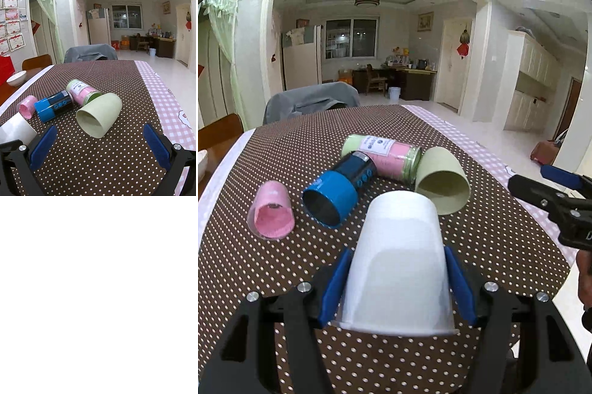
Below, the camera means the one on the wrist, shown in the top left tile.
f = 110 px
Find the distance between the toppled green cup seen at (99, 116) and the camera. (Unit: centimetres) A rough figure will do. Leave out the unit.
21
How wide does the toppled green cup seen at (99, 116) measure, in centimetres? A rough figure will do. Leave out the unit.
7
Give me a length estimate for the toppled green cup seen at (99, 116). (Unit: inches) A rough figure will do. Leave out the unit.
5
